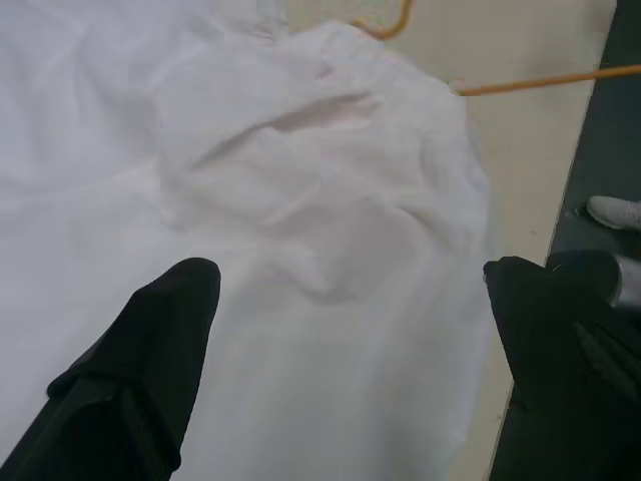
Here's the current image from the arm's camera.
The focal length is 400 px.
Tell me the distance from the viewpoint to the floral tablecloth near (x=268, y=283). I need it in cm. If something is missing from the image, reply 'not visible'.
not visible

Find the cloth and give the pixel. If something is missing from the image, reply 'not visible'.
(x=301, y=200)

